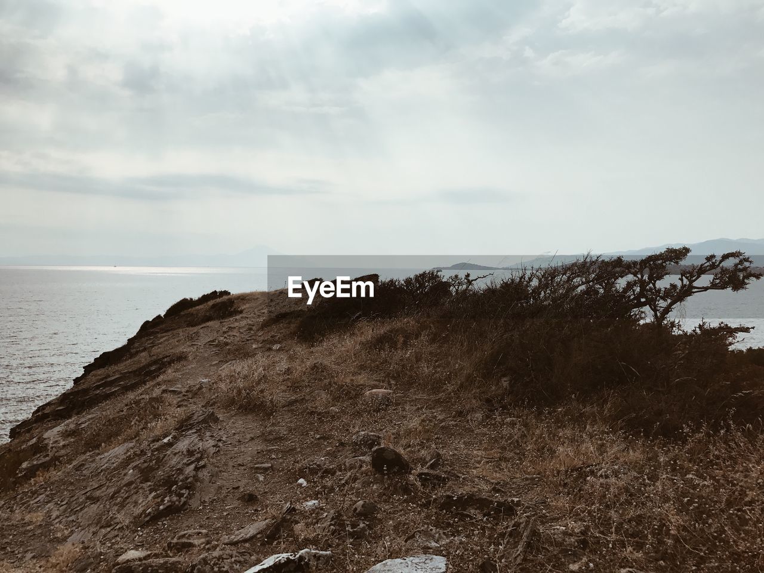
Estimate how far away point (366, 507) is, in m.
4.996
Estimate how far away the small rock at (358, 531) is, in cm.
468.0
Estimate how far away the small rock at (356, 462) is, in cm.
618.0
